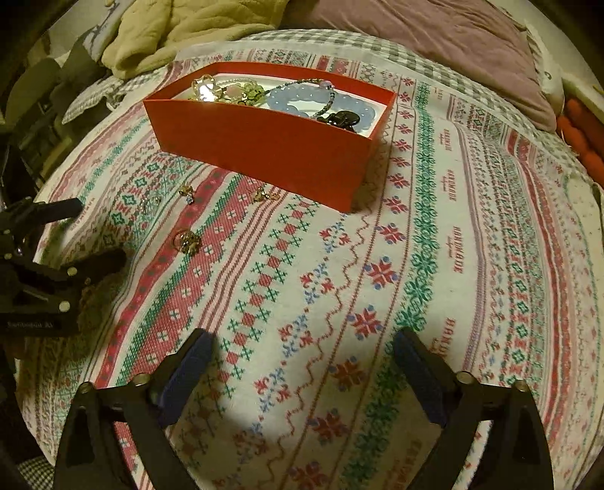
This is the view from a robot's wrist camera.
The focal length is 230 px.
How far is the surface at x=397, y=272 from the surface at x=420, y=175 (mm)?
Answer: 97 mm
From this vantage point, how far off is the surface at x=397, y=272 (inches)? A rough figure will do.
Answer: 5 in
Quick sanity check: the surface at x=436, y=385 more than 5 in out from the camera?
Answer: No
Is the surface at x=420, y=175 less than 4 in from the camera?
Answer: No
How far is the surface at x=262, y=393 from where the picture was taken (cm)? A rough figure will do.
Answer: 9 cm
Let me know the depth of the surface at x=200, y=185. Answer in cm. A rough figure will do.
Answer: 15 cm
